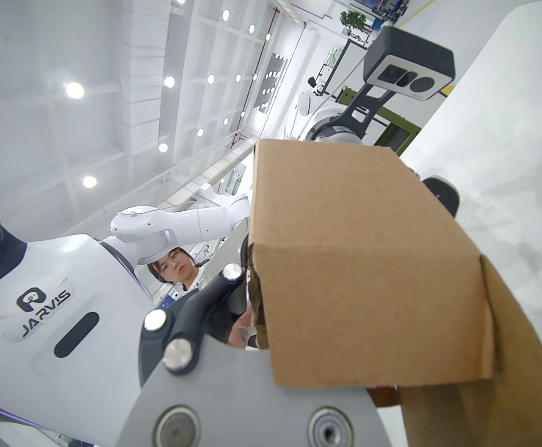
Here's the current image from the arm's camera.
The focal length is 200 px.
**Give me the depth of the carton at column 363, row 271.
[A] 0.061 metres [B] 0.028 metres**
A

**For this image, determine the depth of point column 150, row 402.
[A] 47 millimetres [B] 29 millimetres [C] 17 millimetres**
A

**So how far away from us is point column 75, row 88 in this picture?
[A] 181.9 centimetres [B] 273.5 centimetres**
B

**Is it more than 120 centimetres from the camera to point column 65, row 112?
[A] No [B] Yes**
B

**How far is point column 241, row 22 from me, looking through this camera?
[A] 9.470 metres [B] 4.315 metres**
B

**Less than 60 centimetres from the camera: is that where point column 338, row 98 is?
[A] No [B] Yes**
A

